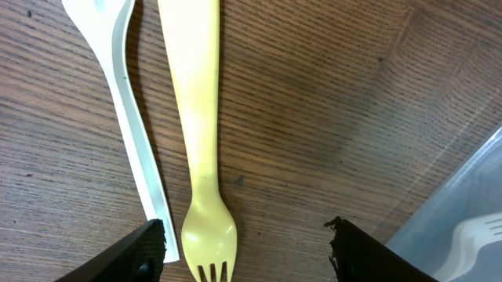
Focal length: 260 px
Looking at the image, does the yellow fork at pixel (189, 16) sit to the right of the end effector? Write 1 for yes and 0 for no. 0
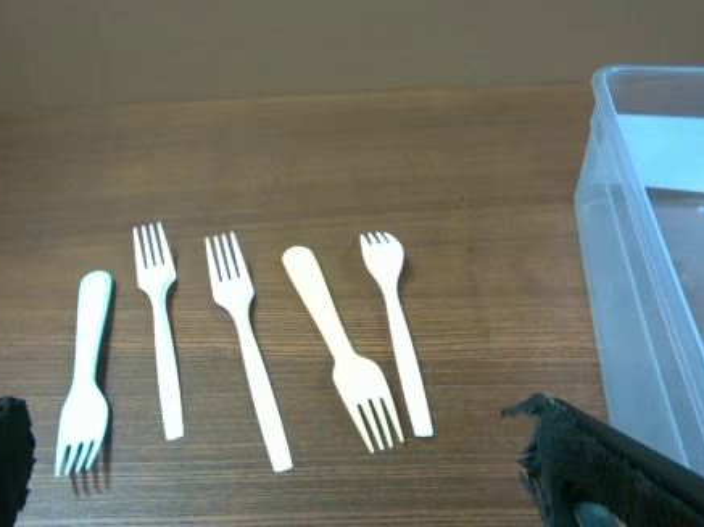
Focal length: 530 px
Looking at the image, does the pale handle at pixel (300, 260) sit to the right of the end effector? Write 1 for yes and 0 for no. 1
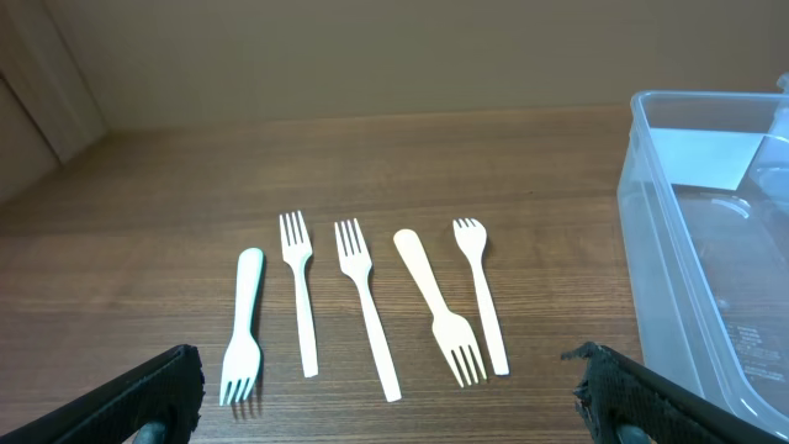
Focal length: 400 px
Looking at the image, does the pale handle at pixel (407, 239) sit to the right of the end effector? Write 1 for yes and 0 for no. 1
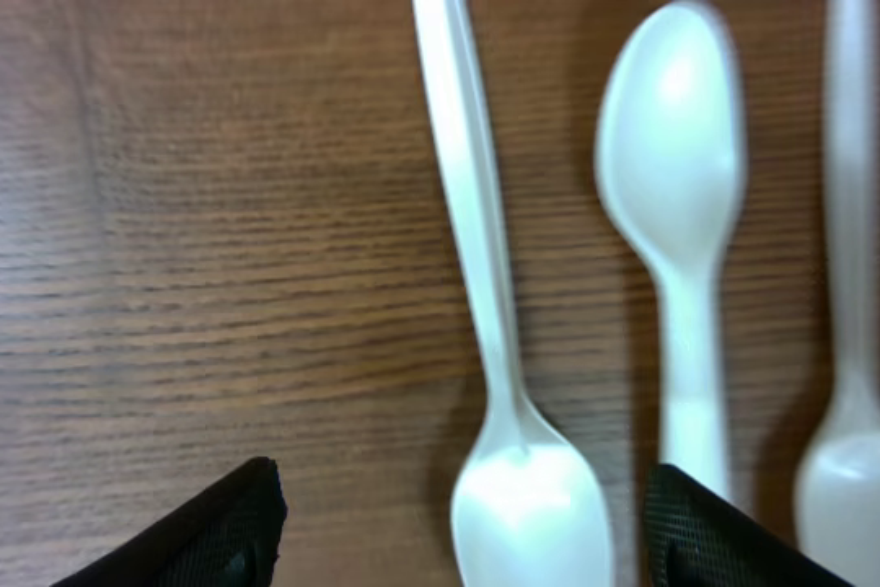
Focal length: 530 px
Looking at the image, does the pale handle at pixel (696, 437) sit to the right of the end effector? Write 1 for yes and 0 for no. 1
